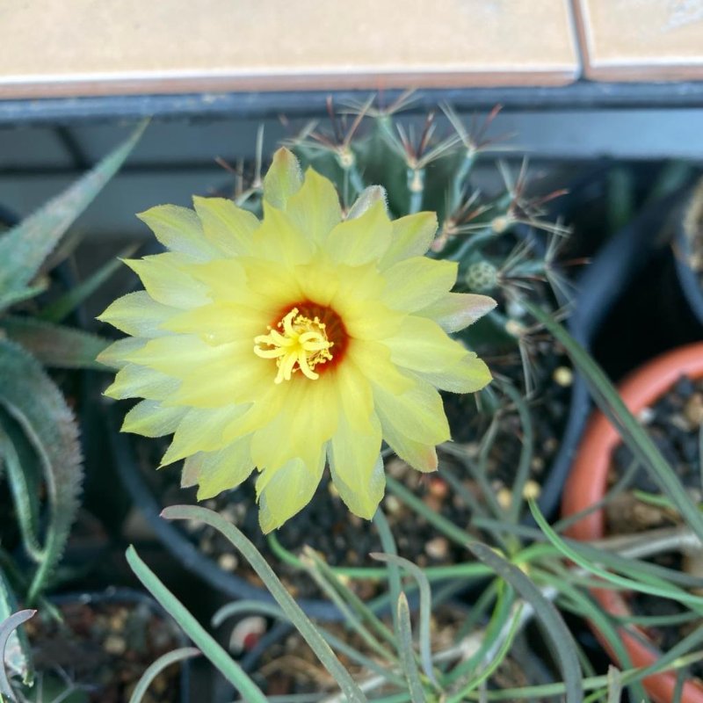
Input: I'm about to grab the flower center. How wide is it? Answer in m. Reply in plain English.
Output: Edge to edge, the flower center spans 0.016 metres.
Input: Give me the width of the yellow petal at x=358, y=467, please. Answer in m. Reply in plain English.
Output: The breadth of the yellow petal at x=358, y=467 is about 0.010 metres.
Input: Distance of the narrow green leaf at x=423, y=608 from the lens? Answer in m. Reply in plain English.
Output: The distance between the lens and the narrow green leaf at x=423, y=608 is 0.246 metres.
